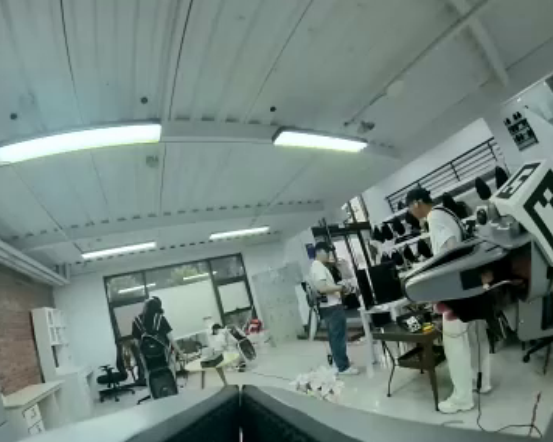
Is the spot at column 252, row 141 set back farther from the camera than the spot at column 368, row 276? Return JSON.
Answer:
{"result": false}
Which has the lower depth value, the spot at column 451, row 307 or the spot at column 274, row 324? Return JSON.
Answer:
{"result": "spot at column 451, row 307"}
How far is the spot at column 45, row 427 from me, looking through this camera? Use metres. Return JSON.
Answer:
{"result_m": 1.27}
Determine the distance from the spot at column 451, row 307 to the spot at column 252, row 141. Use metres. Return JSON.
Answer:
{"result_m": 2.29}
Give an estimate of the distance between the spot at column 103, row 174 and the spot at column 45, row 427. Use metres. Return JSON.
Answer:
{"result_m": 3.22}
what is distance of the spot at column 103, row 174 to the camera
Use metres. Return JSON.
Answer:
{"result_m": 2.15}
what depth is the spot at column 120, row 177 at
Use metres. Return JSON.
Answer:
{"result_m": 2.32}
